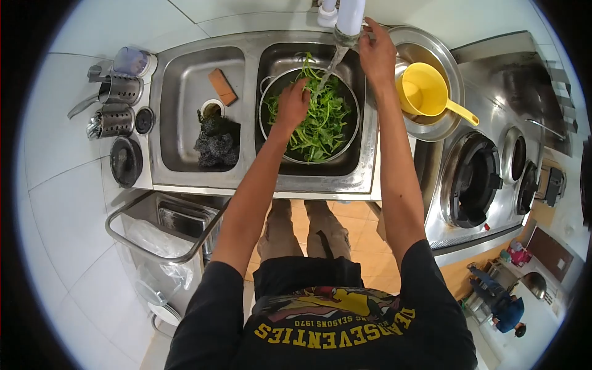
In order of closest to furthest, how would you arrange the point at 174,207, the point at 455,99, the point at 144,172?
the point at 455,99
the point at 144,172
the point at 174,207

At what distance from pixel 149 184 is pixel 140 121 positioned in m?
0.236

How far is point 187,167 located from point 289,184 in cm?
39.0

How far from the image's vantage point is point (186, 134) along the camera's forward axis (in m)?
0.606

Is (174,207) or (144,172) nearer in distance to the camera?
(144,172)

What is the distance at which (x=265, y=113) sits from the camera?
545mm

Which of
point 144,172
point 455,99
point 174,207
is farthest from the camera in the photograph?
point 174,207

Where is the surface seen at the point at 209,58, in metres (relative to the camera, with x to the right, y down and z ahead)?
(-0.362, -0.469, 0.522)

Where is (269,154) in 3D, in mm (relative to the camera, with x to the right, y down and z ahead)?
(-72, -56, 354)

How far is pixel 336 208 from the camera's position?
1.334 meters

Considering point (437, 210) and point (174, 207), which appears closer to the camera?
point (437, 210)

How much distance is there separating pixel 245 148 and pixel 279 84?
0.229m

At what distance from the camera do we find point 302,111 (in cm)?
42.1

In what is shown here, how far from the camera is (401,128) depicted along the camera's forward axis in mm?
271

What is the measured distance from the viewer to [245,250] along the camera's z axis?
26.6 cm

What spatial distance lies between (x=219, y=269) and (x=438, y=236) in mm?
747

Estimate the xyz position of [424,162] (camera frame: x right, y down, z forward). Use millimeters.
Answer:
(399, -73, 555)

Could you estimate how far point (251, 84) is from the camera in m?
0.471

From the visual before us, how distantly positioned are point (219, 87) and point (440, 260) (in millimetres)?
2157

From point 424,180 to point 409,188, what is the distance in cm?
36.9

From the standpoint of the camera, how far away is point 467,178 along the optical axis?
470 mm

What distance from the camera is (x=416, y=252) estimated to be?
0.228 metres
